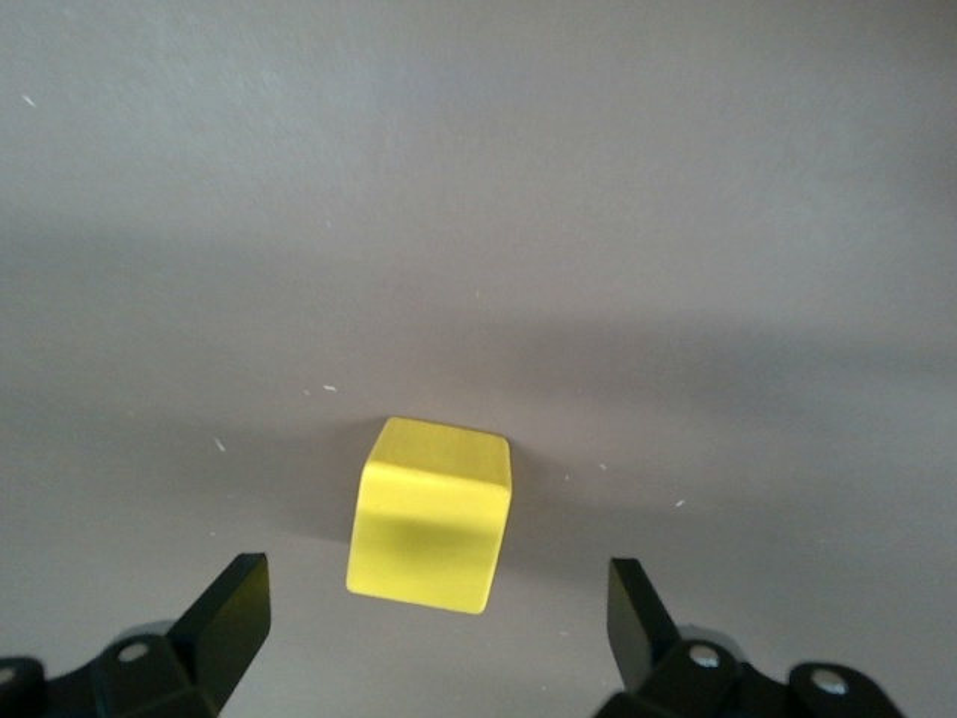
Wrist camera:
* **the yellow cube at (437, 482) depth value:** 18.9cm
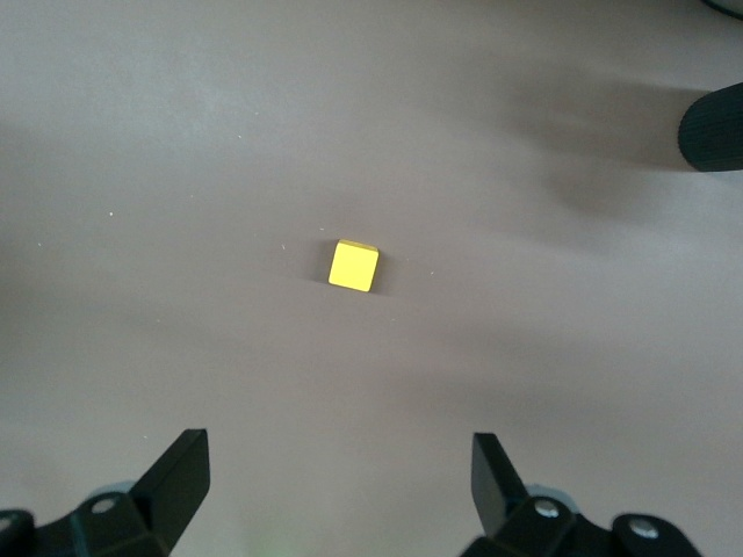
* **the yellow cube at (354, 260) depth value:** 53.0cm
